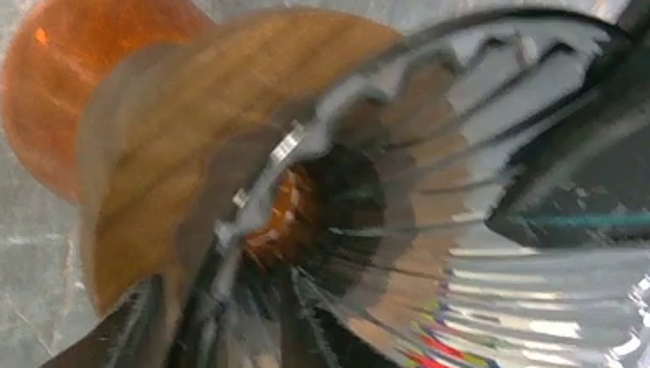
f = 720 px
1. What is the distance between the camera and the spot at pixel [134, 296]? Roughly is fine.
5 inches
2. Work out how far the spot at pixel [484, 357] is from the camera's viewpoint. Roughly is fine.
7 inches
3. Does the spot at pixel [38, 198] or the spot at pixel [536, 63] sit farther from the camera?
the spot at pixel [38, 198]
4. How far from the spot at pixel [536, 63] is the spot at pixel [517, 187]? Roughly is fine.
1 inch
5. Based on this photo, what's the distance between the spot at pixel [38, 198] and the spot at pixel [134, 296]? Roughly is fine.
6 inches
6. How do the spot at pixel [517, 187] and the spot at pixel [33, 294] compare, which is closer to the camera?
the spot at pixel [517, 187]
